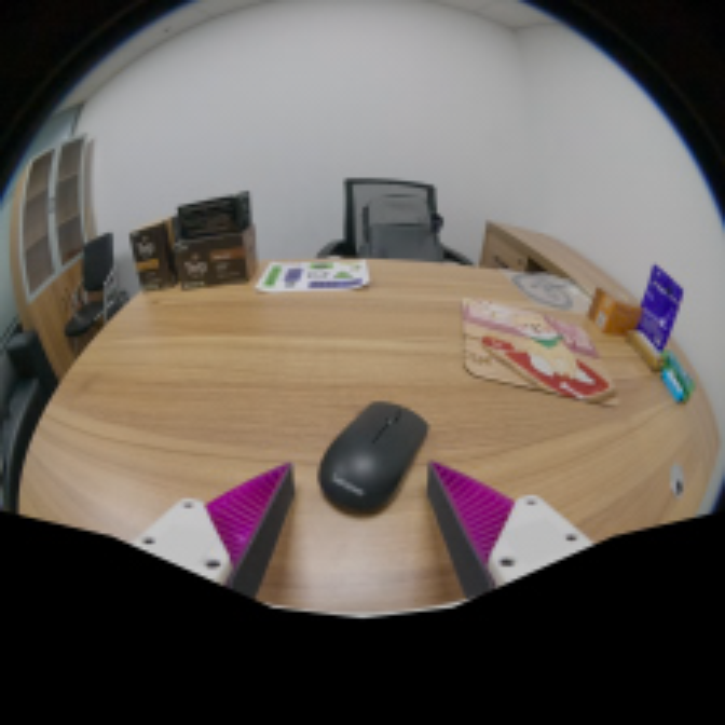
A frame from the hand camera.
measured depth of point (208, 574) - 5.3 centimeters.
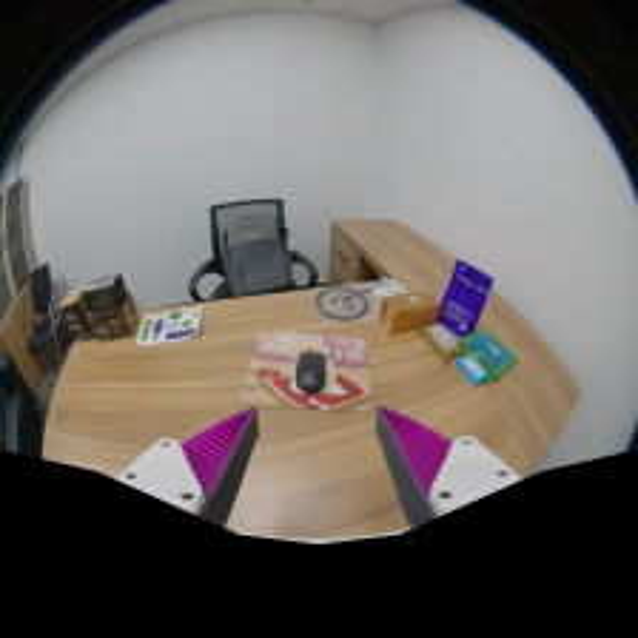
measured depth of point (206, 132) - 114.0 centimeters.
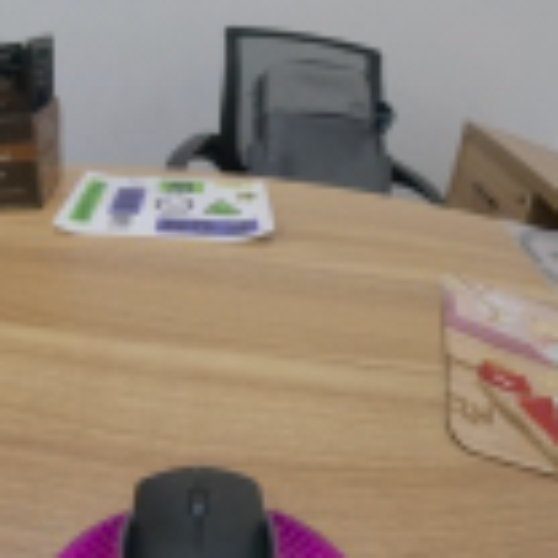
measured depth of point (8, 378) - 23.9 centimeters.
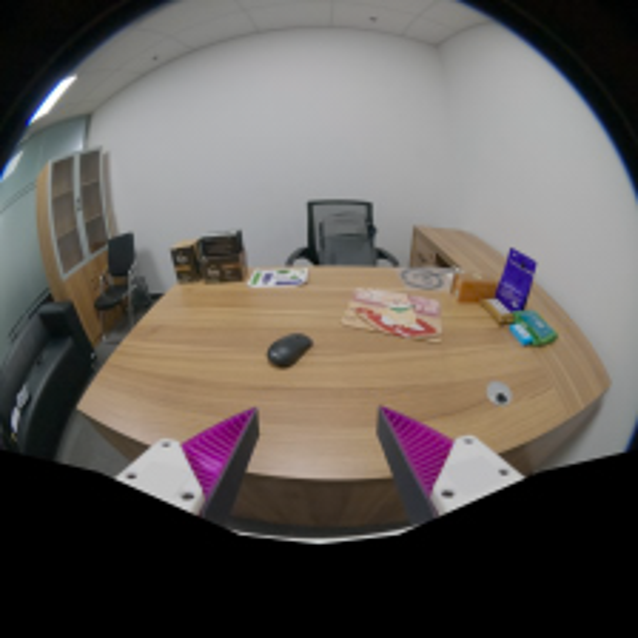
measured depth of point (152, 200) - 168.3 centimeters.
